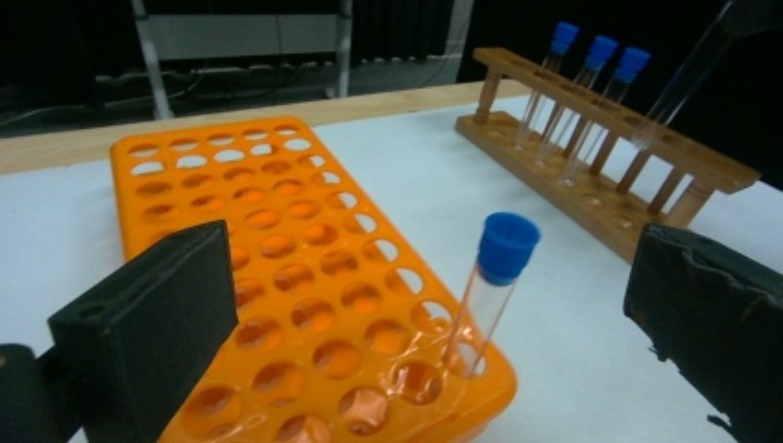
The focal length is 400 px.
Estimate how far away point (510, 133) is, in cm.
40.8
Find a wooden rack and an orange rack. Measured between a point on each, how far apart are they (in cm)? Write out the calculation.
Wooden rack: pixel (599, 202), depth ~ 33.2 cm
Orange rack: pixel (327, 373), depth ~ 15.0 cm
Gap across the image ~ 21.0 cm
Depth gap = 33.2 - 15.0 = 18.2 cm
Total distance = sqrt(gap across the image**2 + depth gap**2) = sqrt(21.0**2 + 18.2**2) = 27.8 cm
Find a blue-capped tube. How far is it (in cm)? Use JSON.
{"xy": [510, 239], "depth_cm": 11.6}
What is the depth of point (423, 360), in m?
0.156
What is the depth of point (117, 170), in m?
0.224
